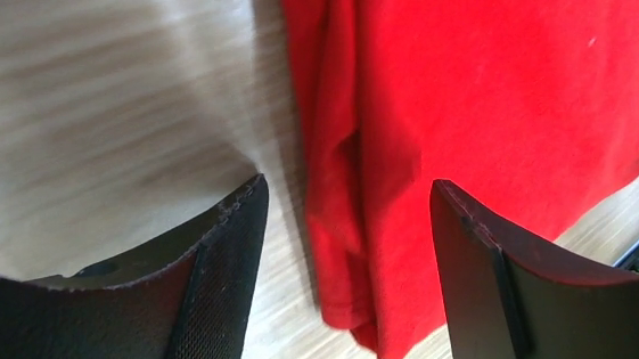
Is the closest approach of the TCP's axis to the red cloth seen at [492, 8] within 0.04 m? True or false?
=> false
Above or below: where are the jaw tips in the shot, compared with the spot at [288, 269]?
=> above
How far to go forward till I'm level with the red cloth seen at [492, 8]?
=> 1.7 in
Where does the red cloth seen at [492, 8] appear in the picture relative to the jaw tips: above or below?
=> above
